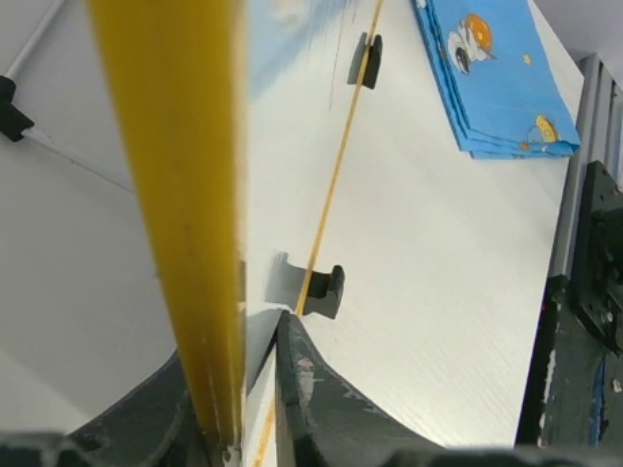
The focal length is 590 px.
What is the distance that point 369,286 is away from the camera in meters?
0.33

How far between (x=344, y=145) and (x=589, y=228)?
0.29 m

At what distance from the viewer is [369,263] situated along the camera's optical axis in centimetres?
33.5

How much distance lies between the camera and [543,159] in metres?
0.55

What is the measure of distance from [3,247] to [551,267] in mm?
430

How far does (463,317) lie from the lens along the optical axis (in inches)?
15.02

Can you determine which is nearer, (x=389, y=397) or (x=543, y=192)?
(x=389, y=397)

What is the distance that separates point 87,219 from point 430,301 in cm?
21.6

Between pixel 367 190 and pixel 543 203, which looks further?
pixel 543 203

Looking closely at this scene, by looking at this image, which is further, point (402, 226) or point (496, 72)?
point (496, 72)

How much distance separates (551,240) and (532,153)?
0.08 meters

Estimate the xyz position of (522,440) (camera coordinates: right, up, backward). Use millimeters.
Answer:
(137, -137, -394)

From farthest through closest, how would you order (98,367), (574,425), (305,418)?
(574,425) → (98,367) → (305,418)

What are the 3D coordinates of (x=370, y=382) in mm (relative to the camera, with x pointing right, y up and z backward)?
(30, -77, -305)

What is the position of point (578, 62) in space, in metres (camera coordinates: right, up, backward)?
(0.329, 0.211, -0.765)

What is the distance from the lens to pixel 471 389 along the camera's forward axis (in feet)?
1.19

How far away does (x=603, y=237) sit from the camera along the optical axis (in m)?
0.54

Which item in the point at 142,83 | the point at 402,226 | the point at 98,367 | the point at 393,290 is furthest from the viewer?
the point at 402,226

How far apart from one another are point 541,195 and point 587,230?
0.06 m

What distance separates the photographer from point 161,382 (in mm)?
96

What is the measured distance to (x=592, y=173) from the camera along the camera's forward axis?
1.925 feet

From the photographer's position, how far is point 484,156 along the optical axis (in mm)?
466

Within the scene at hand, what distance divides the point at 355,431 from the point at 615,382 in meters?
0.48
